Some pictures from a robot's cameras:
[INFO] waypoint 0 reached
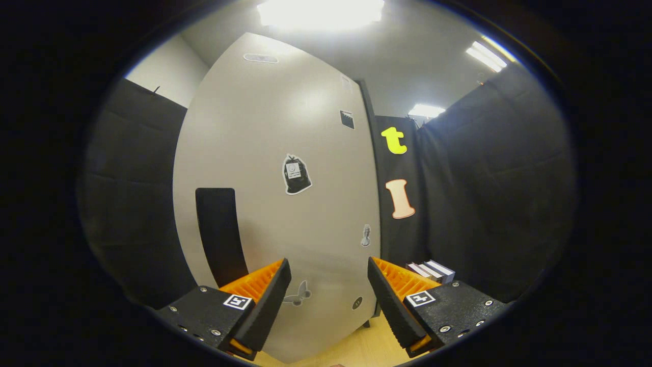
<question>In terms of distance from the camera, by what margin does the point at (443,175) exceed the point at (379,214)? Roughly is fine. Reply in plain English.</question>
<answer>The point at (443,175) is farther by 599 mm.</answer>
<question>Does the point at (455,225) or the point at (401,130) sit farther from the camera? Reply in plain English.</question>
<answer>The point at (401,130) lies farther out.</answer>
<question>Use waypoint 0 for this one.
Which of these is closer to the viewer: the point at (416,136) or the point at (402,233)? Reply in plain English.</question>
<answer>the point at (402,233)</answer>
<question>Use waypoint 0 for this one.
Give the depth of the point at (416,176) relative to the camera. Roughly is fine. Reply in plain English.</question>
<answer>About 1124 mm from the camera.</answer>
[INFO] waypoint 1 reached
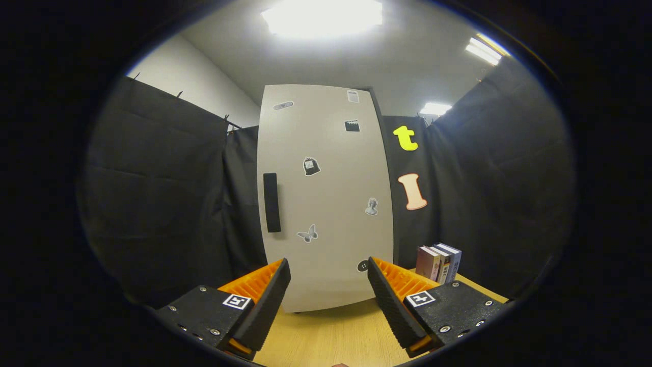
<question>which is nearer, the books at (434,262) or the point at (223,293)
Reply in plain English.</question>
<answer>Looks like the point at (223,293).</answer>
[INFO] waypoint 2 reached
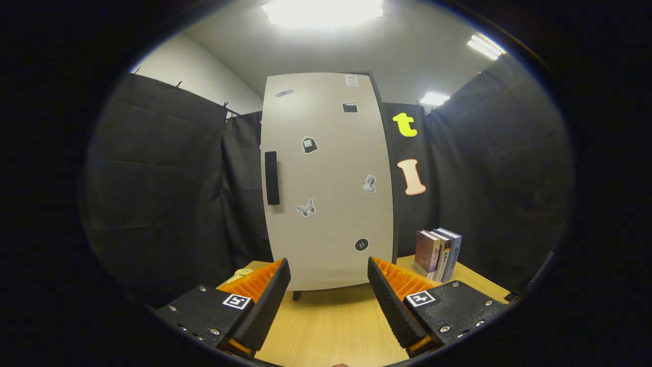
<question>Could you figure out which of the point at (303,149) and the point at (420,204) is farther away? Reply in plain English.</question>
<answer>The point at (420,204) is the more distant one.</answer>
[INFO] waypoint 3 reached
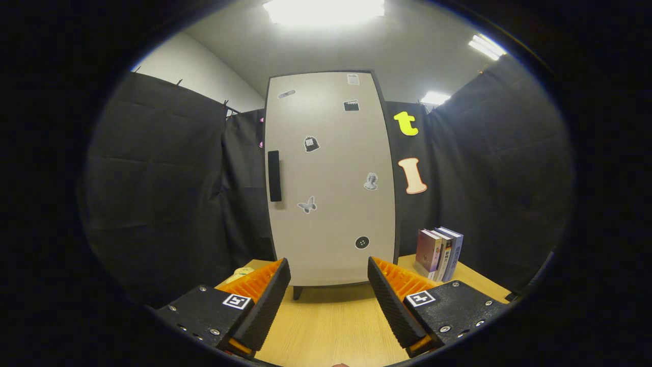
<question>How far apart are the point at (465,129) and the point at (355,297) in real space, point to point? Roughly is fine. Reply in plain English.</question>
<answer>1268 mm</answer>
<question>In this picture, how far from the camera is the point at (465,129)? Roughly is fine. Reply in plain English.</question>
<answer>Maybe 771 mm.</answer>
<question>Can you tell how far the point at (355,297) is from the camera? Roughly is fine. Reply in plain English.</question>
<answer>It's roughly 485 mm from the lens.</answer>
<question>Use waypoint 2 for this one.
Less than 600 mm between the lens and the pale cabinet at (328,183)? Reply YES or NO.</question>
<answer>YES</answer>
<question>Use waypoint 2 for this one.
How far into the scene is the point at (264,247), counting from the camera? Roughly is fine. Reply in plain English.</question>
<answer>Somewhere near 943 mm.</answer>
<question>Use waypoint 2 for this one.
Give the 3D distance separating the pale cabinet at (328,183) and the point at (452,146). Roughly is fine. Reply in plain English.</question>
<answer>My estimate is 1085 mm.</answer>
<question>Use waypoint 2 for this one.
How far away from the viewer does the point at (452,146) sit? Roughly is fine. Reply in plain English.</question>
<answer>It's 934 mm away.</answer>
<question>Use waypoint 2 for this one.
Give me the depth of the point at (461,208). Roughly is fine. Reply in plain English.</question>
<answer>Somewhere near 833 mm.</answer>
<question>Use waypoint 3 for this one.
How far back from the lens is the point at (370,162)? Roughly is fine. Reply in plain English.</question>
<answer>432 mm or so.</answer>
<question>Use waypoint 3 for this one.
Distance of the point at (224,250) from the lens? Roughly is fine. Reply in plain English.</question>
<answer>Roughly 865 mm from the viewpoint.</answer>
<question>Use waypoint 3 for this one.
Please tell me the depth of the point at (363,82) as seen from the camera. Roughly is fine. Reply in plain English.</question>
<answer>Looks like 424 mm.</answer>
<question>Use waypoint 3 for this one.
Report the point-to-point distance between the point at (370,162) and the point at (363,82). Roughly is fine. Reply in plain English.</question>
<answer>Approximately 314 mm.</answer>
